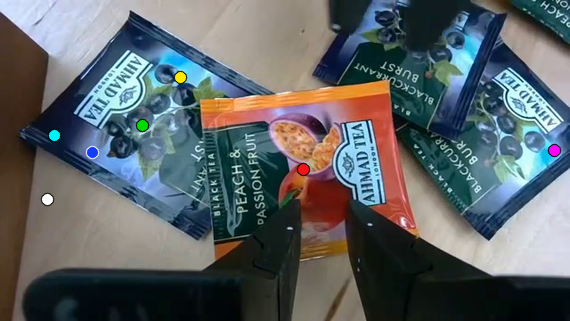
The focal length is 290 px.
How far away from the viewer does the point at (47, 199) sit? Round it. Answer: about 4 inches
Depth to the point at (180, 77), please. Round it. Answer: about 4 inches
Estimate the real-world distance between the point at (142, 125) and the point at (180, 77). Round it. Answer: about 1 inch
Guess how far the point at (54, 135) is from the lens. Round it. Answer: about 4 inches
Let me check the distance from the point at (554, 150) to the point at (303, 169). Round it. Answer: about 4 inches
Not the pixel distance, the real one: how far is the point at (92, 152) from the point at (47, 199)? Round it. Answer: about 1 inch
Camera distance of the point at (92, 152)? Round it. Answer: about 4 inches
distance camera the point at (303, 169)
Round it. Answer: about 4 inches
